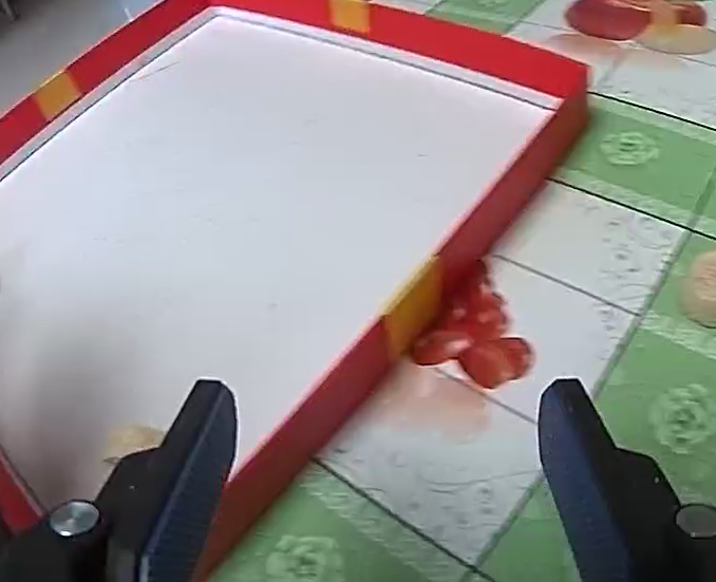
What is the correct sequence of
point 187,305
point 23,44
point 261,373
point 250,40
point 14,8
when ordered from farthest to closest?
point 14,8, point 23,44, point 250,40, point 187,305, point 261,373

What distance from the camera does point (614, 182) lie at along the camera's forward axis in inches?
9.32

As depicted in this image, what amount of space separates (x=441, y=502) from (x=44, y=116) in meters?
0.300

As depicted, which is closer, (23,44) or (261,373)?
(261,373)

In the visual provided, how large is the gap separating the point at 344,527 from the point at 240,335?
3.12 inches

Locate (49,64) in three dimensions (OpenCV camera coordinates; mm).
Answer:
(-1354, -949, 2473)

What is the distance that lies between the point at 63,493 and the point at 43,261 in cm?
11.9

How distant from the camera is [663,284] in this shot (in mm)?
201

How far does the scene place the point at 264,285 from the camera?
238 millimetres

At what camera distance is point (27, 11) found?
316.7cm

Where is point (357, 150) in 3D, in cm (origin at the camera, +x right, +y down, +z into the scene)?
(0.0, -6.0, 27.4)

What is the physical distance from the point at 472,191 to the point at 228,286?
0.325 feet

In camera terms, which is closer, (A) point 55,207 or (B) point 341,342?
(B) point 341,342

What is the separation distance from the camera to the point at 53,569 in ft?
0.220

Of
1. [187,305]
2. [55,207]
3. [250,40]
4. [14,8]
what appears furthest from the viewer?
[14,8]

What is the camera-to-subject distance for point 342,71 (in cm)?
31.5

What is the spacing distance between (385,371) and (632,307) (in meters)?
0.083

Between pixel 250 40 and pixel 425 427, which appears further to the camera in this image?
pixel 250 40

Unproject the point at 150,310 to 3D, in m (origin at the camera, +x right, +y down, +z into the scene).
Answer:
(-0.080, 0.008, 0.242)

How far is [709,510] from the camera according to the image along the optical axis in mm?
74

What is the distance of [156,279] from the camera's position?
9.92 inches

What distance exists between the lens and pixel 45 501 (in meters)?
0.200

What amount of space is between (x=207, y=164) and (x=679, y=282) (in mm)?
207
